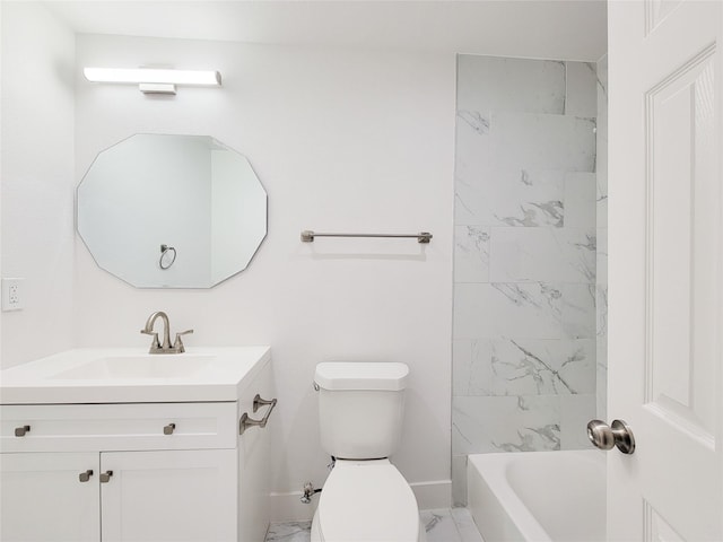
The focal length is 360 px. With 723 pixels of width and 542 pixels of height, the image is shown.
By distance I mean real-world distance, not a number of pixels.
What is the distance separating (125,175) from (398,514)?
1.81 m

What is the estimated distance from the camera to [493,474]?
5.41ft

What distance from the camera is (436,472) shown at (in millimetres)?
1813

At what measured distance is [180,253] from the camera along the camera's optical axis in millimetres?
1721

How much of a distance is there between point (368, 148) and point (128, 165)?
3.72 ft

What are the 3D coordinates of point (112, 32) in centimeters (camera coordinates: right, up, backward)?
(-115, 110, -168)

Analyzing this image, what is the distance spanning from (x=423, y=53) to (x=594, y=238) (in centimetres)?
128

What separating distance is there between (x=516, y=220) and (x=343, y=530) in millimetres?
1535

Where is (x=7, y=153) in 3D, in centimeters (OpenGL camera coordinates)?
(-131, 44, -135)

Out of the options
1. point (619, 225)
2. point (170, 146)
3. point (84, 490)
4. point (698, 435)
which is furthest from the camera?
point (170, 146)

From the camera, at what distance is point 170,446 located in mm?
1167

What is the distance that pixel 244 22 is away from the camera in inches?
62.7

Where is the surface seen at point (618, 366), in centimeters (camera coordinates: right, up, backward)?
(50, -19, -72)

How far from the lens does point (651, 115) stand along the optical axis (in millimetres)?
633

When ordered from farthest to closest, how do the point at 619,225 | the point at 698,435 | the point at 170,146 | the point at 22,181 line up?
the point at 170,146, the point at 22,181, the point at 619,225, the point at 698,435

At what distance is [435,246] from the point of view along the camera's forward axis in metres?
1.81

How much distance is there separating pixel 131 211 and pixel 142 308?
0.46 m

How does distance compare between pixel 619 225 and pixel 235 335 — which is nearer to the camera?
pixel 619 225

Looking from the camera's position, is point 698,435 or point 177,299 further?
point 177,299

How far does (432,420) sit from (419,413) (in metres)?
0.07

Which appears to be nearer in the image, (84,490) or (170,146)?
(84,490)

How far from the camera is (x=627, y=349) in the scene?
68 cm

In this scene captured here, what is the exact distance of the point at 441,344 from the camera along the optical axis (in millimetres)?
1818
